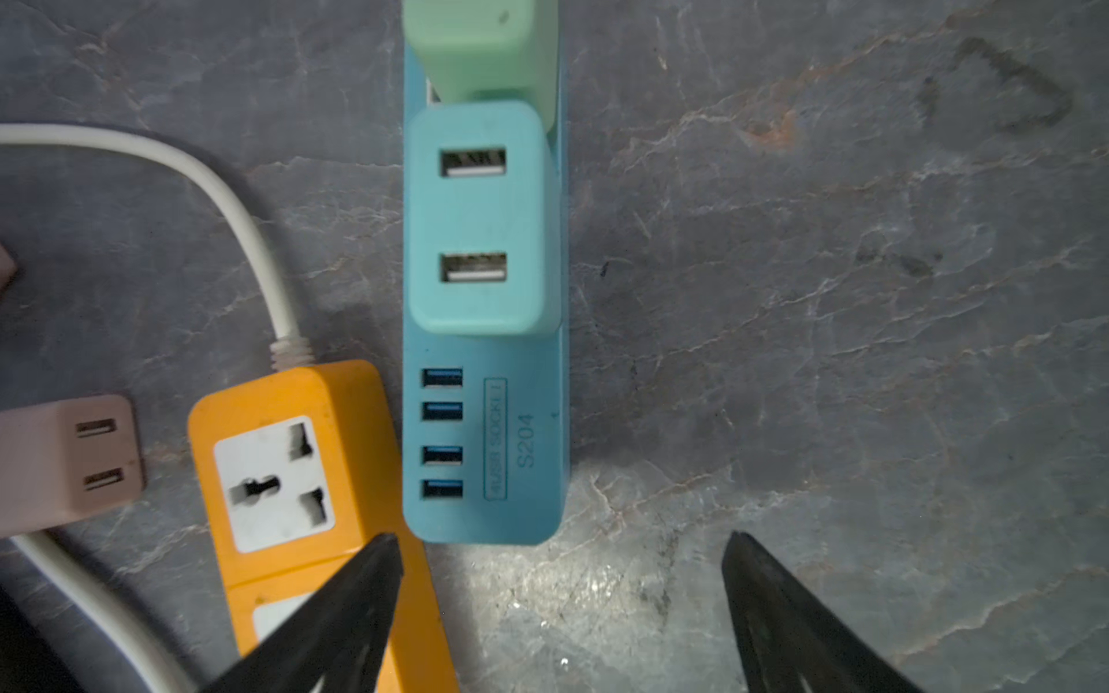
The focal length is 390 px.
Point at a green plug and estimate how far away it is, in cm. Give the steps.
Position in the image: (483, 44)
Edges: (422, 65), (557, 65)
Apparent span = 557 - 422 = 135 px
Physical span ≈ 2.7 cm
Depth = focal length * physical span / apparent span = 390 * 2.7 / 135 = 7.8 cm
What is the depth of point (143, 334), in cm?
15.9
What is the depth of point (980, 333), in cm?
13.5
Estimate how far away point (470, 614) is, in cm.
14.6
